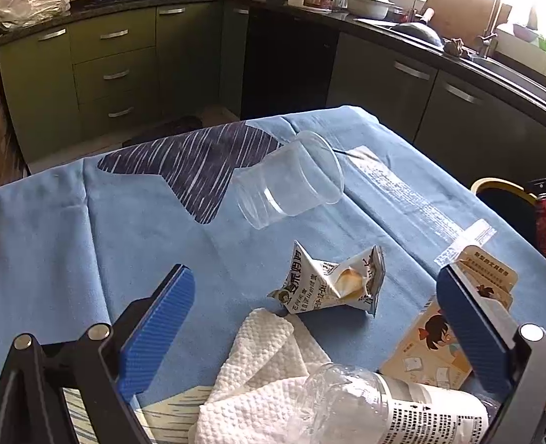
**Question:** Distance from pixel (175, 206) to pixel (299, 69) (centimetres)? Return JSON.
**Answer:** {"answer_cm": 108.9}

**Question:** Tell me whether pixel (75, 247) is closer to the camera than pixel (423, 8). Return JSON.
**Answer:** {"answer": true}

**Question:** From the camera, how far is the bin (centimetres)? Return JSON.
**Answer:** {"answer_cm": 47.7}

